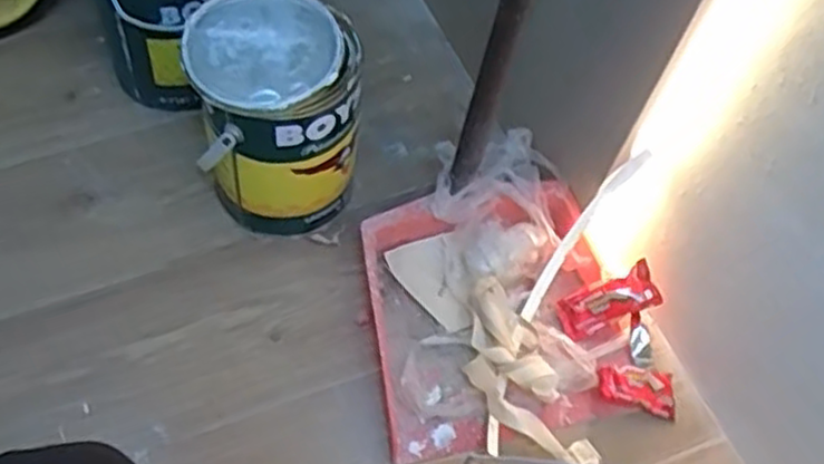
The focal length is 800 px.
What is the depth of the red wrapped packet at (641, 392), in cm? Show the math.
Edge pixels: (597, 376), (674, 399)
Actual size ≈ 8.4 cm
Size in the image = √((674 − 597)² + (399 − 376)²) = 80 px
Depth = focal length × actual size ÷ size in the image = 800 × 8.4 ÷ 80 = 84.0 cm
